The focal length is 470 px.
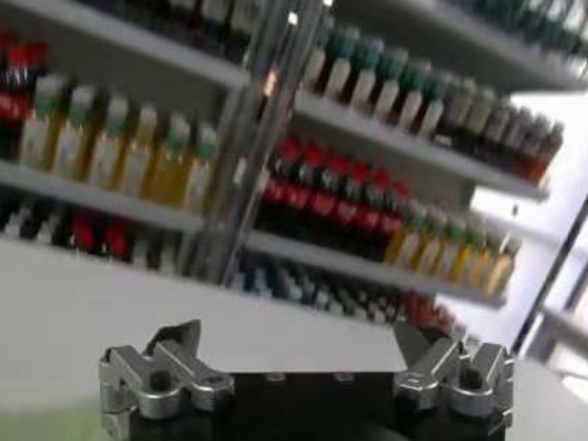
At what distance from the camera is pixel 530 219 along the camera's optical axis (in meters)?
2.260

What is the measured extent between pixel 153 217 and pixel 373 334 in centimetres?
61.7

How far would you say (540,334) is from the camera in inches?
52.40

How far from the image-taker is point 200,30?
1.051 m

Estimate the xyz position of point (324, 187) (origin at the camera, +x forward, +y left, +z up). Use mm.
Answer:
(1215, -77, 84)

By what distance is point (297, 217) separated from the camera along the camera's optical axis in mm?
1217

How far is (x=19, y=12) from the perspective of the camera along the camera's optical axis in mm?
1129

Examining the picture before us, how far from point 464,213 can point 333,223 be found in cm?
55.6

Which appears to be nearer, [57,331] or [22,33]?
[57,331]

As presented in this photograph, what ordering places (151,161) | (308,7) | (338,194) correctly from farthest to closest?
(338,194) > (151,161) > (308,7)

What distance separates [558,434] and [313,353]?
0.330 m

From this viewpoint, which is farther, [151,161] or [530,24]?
[530,24]

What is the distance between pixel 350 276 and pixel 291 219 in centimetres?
46.1

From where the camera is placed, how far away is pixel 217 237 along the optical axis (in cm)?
105.2

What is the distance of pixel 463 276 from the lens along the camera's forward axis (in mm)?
1422

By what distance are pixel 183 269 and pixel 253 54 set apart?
0.546 meters

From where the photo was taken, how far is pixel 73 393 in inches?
13.48

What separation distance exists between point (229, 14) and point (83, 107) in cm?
38.7

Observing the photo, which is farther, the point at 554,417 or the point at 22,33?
the point at 22,33

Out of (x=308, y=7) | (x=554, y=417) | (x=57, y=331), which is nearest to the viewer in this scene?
(x=57, y=331)

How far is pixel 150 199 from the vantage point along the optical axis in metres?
1.088

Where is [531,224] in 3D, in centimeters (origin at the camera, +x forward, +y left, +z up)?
(228.1, -112.4, -2.0)

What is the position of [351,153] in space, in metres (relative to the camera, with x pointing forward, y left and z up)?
(1.550, -0.187, 0.219)
